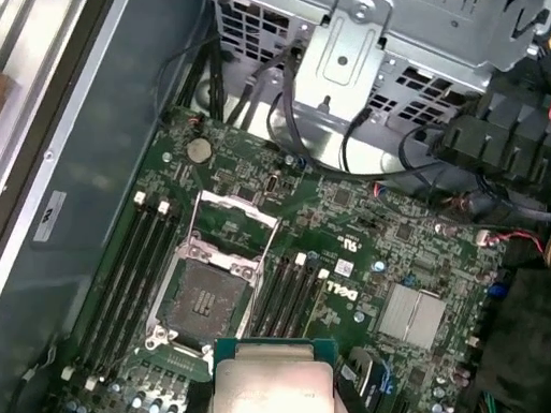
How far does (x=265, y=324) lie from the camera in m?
0.338

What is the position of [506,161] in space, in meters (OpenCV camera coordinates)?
(0.152, -0.029, 0.290)

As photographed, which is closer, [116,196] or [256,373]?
[256,373]

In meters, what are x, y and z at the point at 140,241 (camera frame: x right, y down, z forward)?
(-0.110, 0.029, 0.339)

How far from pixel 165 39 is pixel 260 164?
0.119m

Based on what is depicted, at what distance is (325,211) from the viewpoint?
1.164ft

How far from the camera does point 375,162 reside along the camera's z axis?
376 millimetres

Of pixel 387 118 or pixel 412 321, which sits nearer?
pixel 412 321

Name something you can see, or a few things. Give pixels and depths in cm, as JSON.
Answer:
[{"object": "dark square socket", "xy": [203, 291], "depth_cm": 33.8}, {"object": "cpu", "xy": [271, 408], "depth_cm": 14.8}]

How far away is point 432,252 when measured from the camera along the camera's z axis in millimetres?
356

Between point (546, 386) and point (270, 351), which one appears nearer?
point (270, 351)

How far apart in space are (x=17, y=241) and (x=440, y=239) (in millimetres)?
307

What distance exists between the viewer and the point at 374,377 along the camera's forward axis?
276 millimetres

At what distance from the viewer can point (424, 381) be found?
344 mm

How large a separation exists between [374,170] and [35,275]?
0.272m

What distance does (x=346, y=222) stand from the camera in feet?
1.164

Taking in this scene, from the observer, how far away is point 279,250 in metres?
0.348

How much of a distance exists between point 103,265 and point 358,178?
0.716 ft
